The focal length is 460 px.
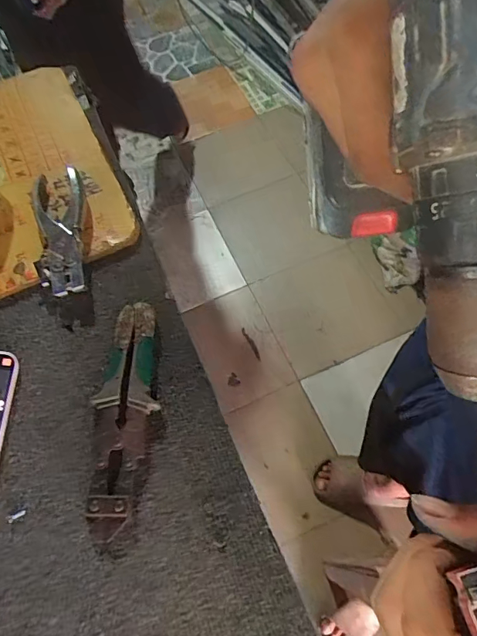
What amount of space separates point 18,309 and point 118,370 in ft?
0.45

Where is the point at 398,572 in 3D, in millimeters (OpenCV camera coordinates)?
(78, 124, 225)

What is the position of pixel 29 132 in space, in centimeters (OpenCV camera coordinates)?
(-25.9, -23.0, 57.4)

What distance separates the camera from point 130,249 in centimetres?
50.0

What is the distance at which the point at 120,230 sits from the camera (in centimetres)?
50.6

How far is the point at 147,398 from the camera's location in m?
0.41

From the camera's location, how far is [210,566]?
362 mm

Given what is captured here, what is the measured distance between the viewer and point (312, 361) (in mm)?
1571

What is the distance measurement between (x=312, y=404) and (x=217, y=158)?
1046 mm

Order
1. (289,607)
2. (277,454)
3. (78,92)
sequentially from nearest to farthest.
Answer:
(289,607) < (78,92) < (277,454)

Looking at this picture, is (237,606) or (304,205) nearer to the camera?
(237,606)

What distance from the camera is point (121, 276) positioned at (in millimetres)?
490

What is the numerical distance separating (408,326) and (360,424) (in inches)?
16.60

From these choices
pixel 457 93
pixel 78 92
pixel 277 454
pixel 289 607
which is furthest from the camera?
pixel 277 454

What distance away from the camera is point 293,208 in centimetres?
191.4

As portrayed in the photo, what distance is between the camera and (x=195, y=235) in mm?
1790

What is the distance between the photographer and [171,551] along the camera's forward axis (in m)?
0.37

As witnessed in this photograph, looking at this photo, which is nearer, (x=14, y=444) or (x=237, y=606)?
(x=237, y=606)

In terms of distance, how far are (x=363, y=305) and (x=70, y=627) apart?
4.761 feet

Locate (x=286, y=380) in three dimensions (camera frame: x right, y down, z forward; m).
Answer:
(0.158, 0.206, 1.519)

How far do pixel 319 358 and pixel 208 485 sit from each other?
122.0cm

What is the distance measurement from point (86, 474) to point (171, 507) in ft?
0.26

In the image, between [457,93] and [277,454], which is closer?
[457,93]
